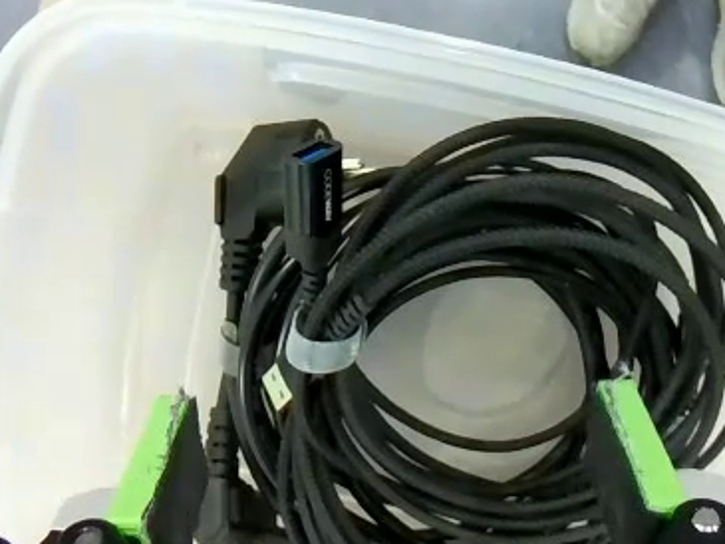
Query: If I'm looking through this camera, how far away is the spot at [334, 237]?
a. 73 mm
b. 229 mm
c. 130 mm
Result: b
Query: I need to know which of the blue-tipped plug @ [314, 181] and the spot at [175, 537] is farther from the camera.
a. the spot at [175, 537]
b. the blue-tipped plug @ [314, 181]
Result: b
Query: At what distance from the camera does the bin @ [64, 136] appear?
a. 201 mm
b. 443 mm
c. 298 mm
Result: a
Query: is the spot at [559, 139] more distant from the lens than the spot at [153, 330]
a. Yes
b. No
Result: b
Query: how much further is the spot at [118, 211] than the spot at [445, 221] from the cam
a. 10 mm
b. 46 mm
c. 21 mm
Result: b
Query: What depth would a depth sensor at the camera report for the spot at [561, 211]?
a. 79 mm
b. 220 mm
c. 132 mm
Result: b
